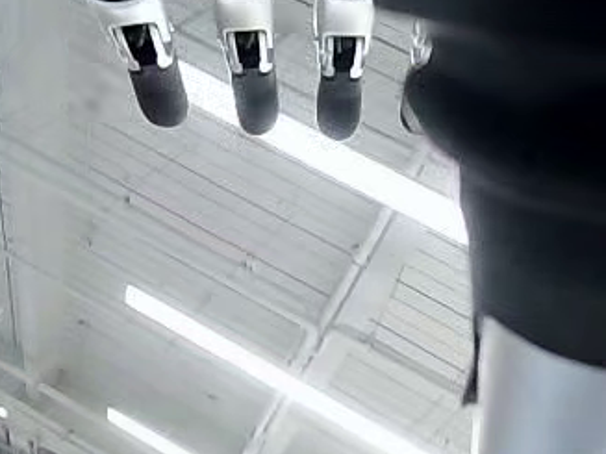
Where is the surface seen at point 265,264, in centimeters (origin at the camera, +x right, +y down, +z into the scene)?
(-14.2, 14.5, 222.2)

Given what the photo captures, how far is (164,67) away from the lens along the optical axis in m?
0.175

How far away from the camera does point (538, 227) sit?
2.31 inches

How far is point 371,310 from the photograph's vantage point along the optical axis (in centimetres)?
217.1

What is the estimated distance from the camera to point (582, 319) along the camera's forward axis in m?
0.062

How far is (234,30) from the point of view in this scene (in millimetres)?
190

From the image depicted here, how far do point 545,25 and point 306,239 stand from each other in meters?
2.035

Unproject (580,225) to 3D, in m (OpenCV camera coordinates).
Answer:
(0.028, 0.000, 0.056)

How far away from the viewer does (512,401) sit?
0.075 metres

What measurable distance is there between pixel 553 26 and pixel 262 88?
157 mm

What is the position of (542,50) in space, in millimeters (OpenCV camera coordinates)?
(22, -16, 51)

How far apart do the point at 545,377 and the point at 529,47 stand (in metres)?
0.041

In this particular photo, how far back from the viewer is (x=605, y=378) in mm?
66

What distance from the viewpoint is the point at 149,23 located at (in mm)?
159

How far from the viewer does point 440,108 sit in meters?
0.062
